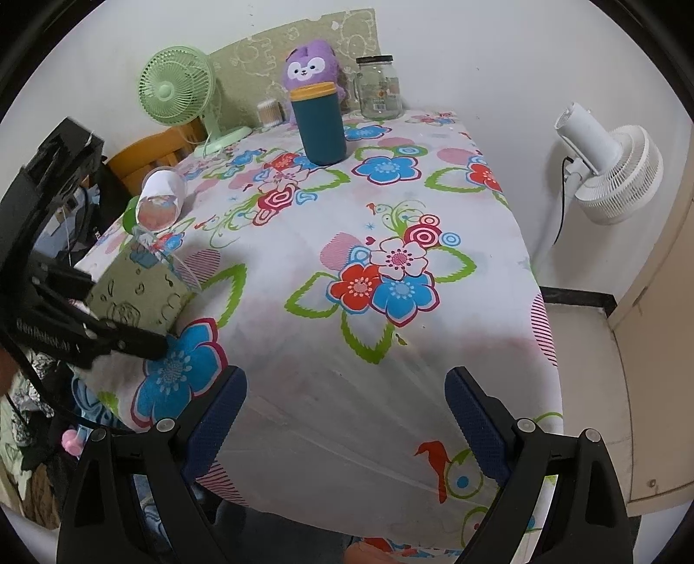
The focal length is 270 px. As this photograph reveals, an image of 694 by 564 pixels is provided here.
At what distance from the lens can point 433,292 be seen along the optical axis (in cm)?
16.1

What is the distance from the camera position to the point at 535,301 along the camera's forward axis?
143 mm

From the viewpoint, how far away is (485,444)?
6.8 centimetres

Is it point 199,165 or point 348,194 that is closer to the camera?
point 348,194

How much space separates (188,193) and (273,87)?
0.423 m

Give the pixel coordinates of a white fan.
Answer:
(607,169)

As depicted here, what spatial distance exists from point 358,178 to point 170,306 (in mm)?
228

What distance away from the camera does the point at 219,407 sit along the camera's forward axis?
0.084 metres

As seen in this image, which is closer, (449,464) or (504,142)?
(449,464)

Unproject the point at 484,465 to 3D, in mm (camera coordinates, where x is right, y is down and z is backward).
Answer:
(46, 55, -65)

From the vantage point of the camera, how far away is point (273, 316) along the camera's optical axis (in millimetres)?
170

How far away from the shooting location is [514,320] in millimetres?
137

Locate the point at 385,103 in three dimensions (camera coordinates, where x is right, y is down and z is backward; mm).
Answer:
(79, -377, -417)

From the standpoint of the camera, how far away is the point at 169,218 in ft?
0.975

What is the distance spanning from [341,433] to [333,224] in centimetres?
16.8

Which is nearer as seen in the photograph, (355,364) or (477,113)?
(355,364)

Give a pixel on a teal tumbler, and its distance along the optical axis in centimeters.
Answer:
(320, 126), 27.7 centimeters

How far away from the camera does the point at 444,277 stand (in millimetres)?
168

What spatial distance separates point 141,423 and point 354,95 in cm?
72.5
